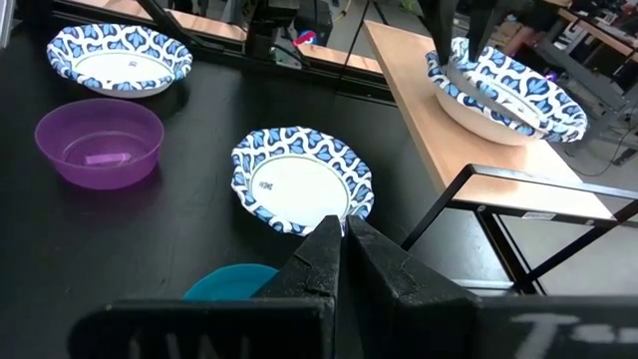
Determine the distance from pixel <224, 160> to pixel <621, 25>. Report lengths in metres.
3.791 metres.
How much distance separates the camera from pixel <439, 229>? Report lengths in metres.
0.451 metres.
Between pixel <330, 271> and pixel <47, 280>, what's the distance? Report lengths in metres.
0.315 metres.
